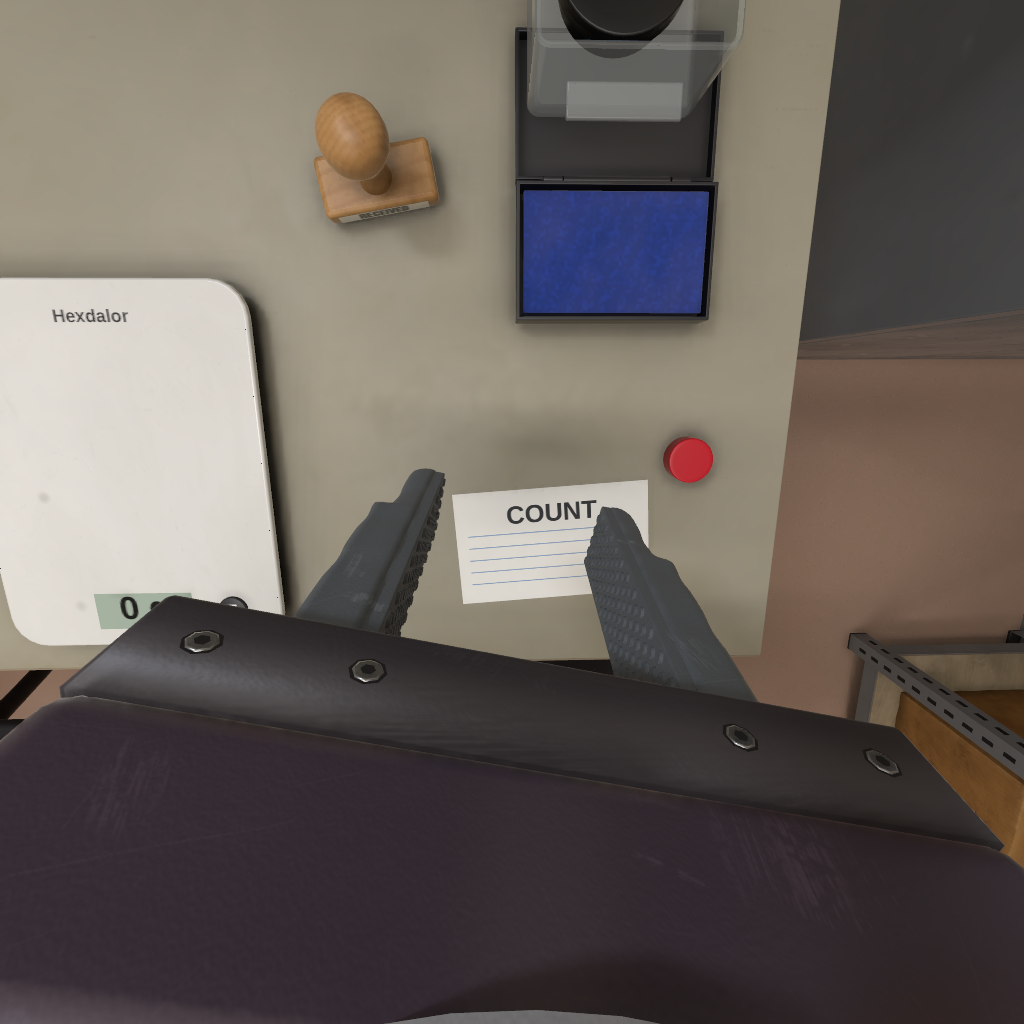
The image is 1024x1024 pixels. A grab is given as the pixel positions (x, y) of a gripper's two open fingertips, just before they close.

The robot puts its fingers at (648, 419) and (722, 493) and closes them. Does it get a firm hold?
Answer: Yes

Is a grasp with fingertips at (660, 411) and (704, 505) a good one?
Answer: Yes

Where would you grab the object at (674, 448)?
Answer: [[668, 494], [701, 420]]

